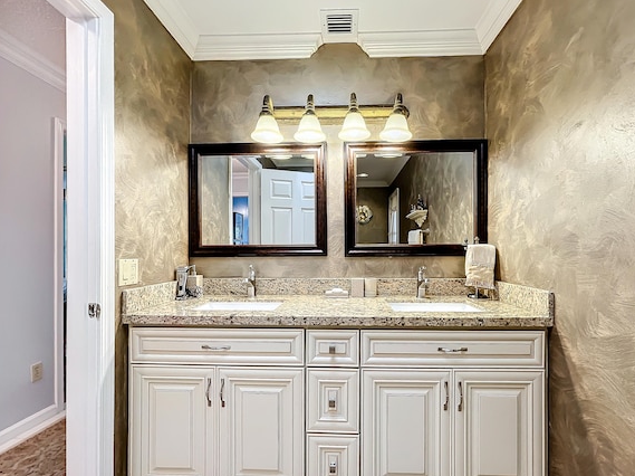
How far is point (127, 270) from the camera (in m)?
1.594
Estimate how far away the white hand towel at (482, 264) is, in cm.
202.9
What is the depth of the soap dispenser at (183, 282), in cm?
202.9
